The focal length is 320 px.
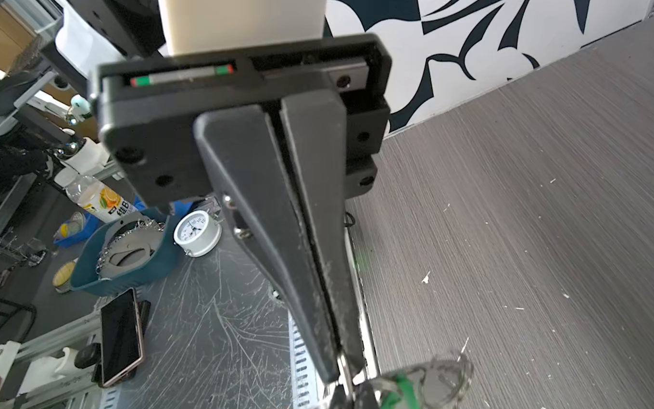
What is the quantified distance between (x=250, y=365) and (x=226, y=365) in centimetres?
4.6

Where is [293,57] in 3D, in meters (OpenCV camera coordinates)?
(-0.011, -0.048, 0.116)

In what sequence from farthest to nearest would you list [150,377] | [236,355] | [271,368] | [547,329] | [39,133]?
[39,133] → [150,377] → [236,355] → [271,368] → [547,329]

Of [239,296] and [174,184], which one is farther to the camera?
[239,296]

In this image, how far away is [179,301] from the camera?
655 mm

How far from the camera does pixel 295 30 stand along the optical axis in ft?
0.361

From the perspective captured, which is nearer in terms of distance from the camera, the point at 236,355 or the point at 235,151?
the point at 235,151

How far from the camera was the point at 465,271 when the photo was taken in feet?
1.501

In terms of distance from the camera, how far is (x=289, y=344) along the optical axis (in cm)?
50.5

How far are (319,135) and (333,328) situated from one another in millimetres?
54

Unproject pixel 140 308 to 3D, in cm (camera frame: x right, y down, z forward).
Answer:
(-36.7, 19.5, 66.9)

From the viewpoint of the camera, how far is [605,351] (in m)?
0.338

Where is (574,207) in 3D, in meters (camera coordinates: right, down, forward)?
(0.360, 0.005, 0.441)

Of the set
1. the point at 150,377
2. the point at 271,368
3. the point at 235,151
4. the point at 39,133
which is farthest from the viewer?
the point at 39,133

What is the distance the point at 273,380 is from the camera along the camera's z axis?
0.482 metres

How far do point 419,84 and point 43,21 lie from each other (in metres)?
0.647

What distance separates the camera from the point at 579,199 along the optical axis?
0.446 m

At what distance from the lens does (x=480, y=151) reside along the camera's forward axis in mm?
567

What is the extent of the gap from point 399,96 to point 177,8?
672 millimetres

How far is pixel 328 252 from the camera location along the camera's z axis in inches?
3.72

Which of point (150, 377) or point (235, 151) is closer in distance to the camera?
point (235, 151)

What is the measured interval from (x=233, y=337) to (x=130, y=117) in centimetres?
52.5

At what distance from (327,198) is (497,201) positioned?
0.485m
